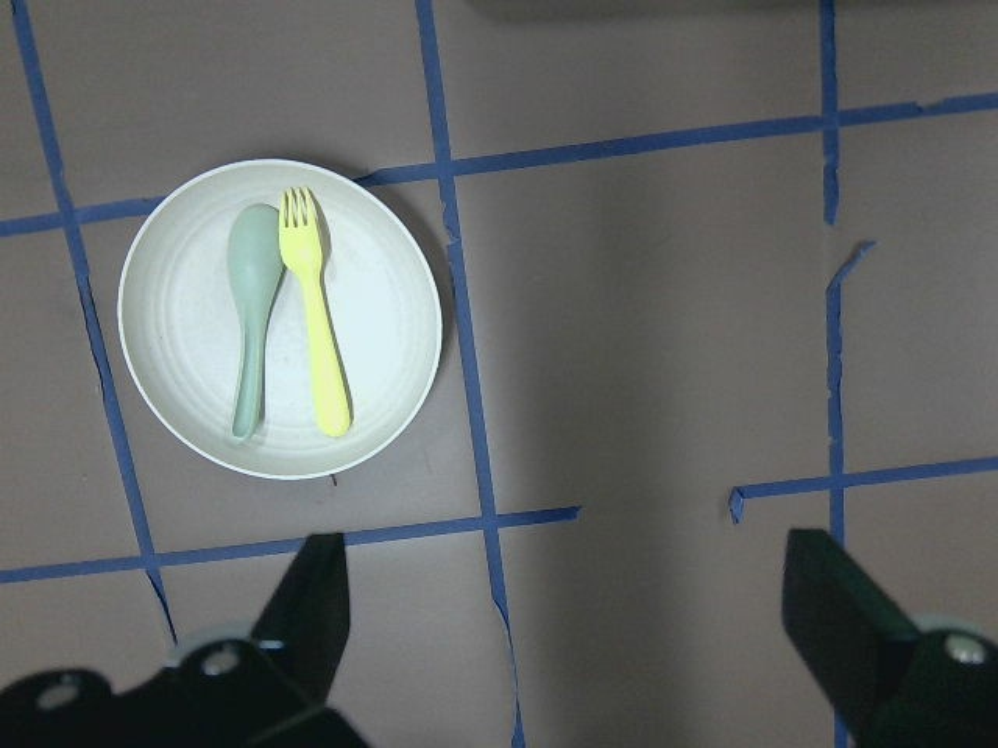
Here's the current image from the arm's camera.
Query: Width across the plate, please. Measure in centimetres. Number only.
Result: 19.8
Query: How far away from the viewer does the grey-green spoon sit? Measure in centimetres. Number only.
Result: 45.3
